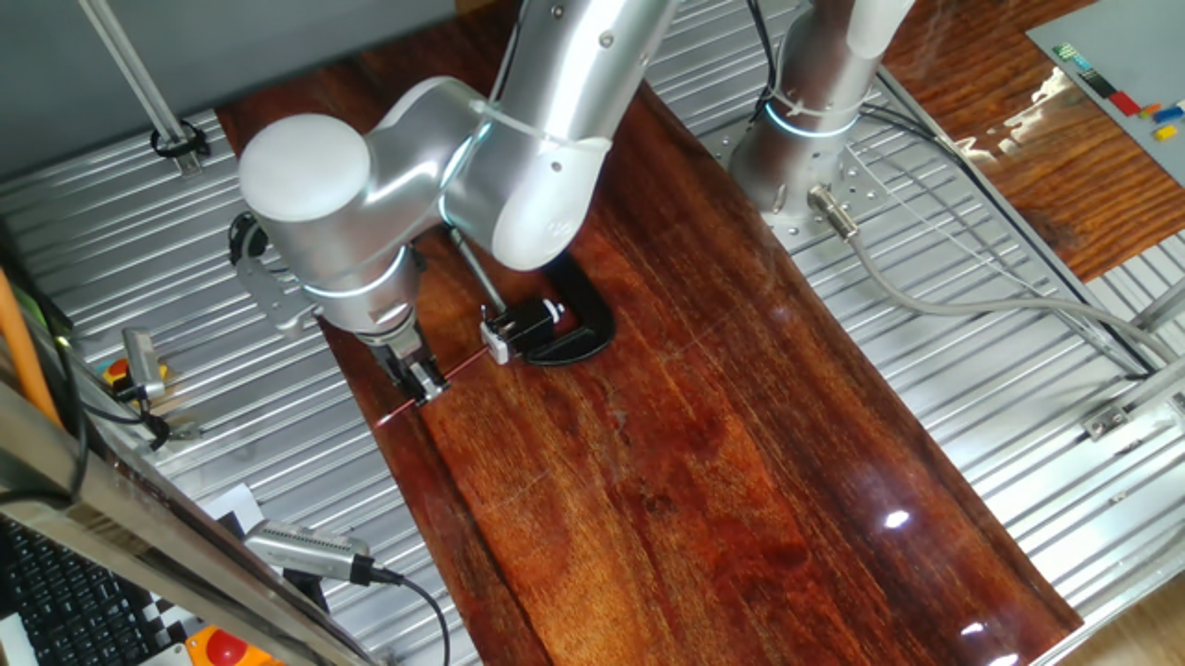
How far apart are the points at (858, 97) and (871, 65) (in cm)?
5.0
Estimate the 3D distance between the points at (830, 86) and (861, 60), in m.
0.05
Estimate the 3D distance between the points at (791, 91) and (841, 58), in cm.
8.3
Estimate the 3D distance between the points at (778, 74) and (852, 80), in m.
0.09
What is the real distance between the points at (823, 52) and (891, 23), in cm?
7.7
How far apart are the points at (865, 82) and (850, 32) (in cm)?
10.7
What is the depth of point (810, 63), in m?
0.99
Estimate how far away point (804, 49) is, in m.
0.98
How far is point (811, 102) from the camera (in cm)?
103.1
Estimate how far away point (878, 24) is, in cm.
91.3
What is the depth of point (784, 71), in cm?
102.9
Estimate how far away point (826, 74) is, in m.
0.99
